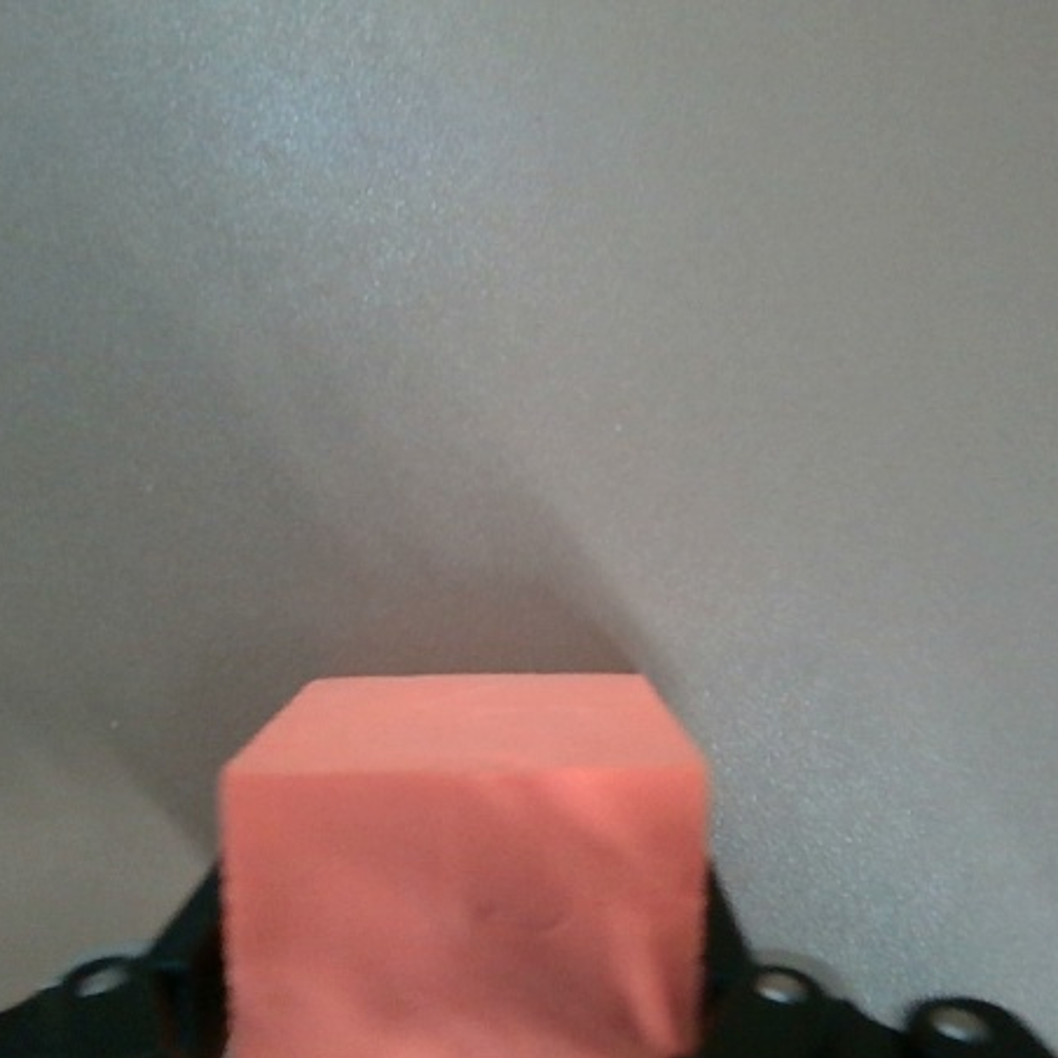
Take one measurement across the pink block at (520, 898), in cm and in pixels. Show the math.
Actual size ≈ 6.1 cm
Endpoints: (225, 898), (703, 898)
Size in pixels = 703 - 225 = 478 px
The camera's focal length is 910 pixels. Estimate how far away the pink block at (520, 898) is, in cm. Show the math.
Depth = focal length × actual size / size in pixels = 910 × 6.1 / 478 = 11.6 cm
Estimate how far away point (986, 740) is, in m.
0.18
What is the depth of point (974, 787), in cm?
17.7
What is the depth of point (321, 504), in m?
0.17
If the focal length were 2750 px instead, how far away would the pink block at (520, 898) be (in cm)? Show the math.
Depth = focal length × actual size / size in pixels = 2750 × 6.1 / 478 = 35.1 cm
